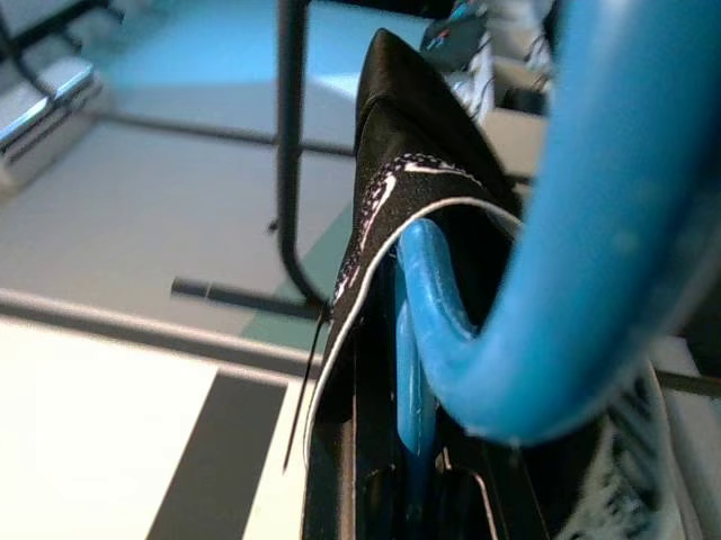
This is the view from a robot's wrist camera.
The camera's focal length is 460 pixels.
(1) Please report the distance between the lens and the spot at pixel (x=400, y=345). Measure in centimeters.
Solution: I'd estimate 7.1 cm.
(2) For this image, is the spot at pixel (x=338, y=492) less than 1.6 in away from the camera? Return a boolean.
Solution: False
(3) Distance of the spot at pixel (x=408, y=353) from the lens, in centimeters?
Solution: The spot at pixel (x=408, y=353) sits about 7.0 cm away.
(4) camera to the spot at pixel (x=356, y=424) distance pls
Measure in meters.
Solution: That's 0.069 m.
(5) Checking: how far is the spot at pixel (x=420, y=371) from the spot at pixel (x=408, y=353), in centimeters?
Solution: Roughly 0.3 cm.
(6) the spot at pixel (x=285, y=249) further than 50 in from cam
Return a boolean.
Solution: False
